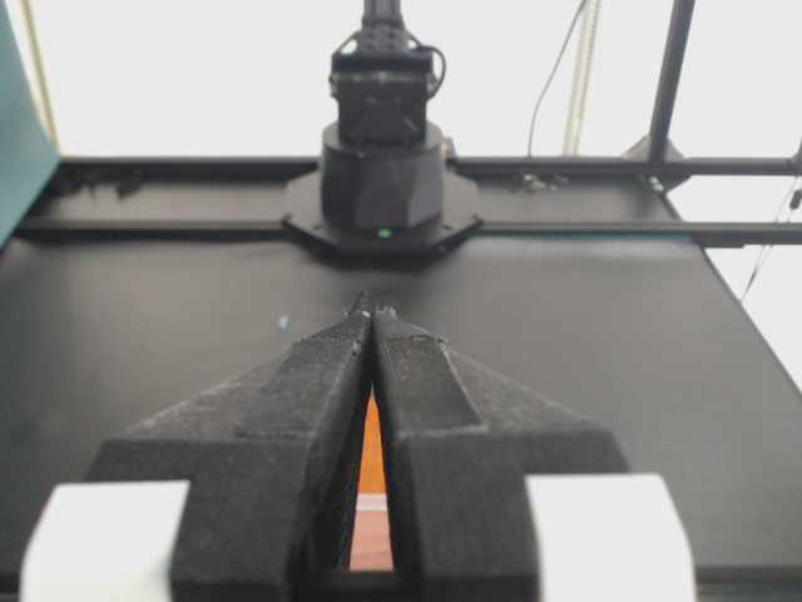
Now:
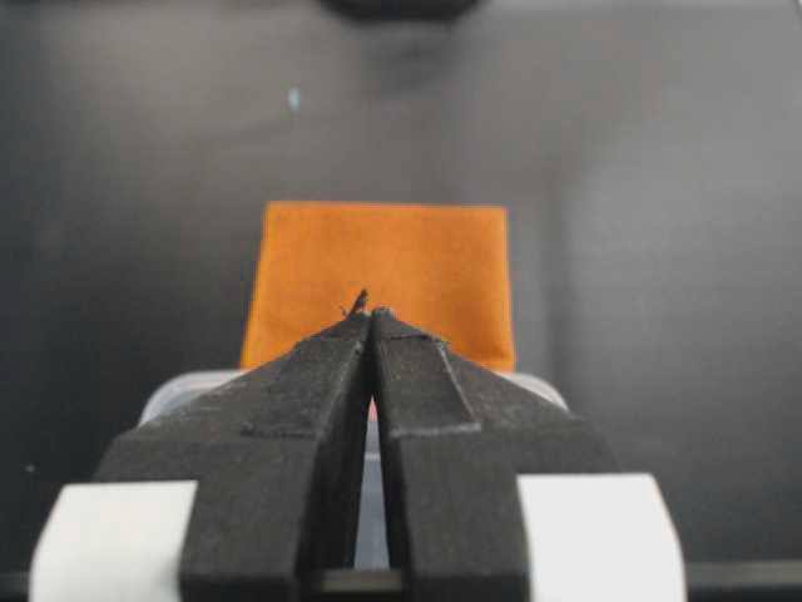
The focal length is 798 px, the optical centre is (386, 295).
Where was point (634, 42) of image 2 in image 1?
[572, 285]
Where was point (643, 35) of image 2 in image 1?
[579, 281]
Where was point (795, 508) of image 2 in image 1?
out of view
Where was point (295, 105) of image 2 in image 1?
[284, 327]
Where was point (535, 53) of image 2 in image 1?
[489, 292]
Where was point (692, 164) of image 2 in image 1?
[629, 371]
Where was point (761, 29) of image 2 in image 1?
[678, 277]
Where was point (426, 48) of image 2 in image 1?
[396, 287]
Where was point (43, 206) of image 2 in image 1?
[47, 399]
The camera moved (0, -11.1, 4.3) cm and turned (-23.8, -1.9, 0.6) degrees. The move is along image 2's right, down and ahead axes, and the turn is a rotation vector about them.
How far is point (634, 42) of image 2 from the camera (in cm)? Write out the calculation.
Match in image 1: (572, 285)
Lens distortion: small
With the camera's turn undone = (572, 285) rotated by (23.8, 1.9, -0.6) degrees = (619, -73)
Parallax in y = -73 - 42 = -115 px
Pixels from centre = -73 - 295 = -368 px
Depth = (focal length * move down - pixels from centre * move ahead) / parallax = (798 * (-11.1) - (-368) * 4.3) / (-115) = (-8857.8 - (-1582.4)) / (-115) = -7275.4 / (-115) = 63.3 cm
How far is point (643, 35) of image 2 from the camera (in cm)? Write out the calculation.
Match in image 1: (579, 281)
Lens distortion: small
With the camera's turn undone = (579, 281) rotated by (23.8, 1.9, -0.6) degrees = (627, -78)
Parallax in y = -78 - 35 = -113 px
Pixels from centre = -78 - 295 = -373 px
Depth = (focal length * move down - pixels from centre * move ahead) / parallax = (798 * (-11.1) - (-373) * 4.3) / (-113) = (-8857.8 - (-1603.9)) / (-113) = -7253.9 / (-113) = 64.2 cm
